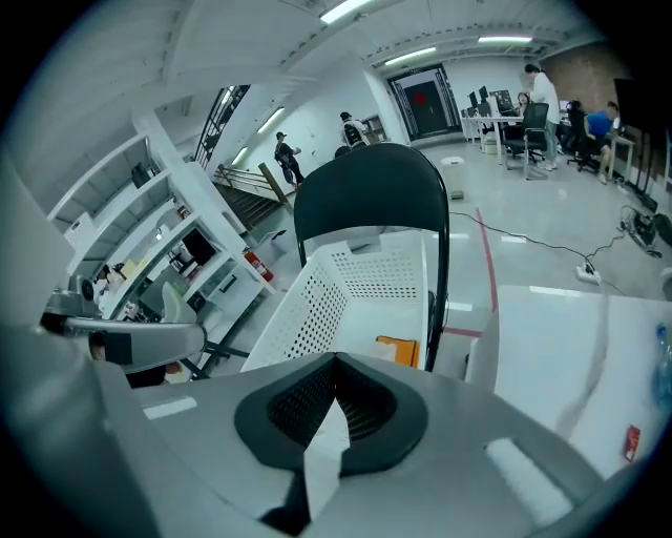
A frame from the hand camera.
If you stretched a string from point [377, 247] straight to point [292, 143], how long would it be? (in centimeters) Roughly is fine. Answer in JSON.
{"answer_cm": 447}
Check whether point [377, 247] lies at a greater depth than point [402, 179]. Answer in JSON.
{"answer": true}
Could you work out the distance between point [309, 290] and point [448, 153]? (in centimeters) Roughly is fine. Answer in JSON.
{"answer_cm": 424}
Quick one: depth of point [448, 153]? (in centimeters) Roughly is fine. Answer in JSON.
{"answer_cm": 253}
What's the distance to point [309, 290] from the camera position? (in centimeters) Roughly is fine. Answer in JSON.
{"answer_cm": 36}
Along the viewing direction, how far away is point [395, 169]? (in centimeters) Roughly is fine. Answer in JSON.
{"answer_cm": 27}
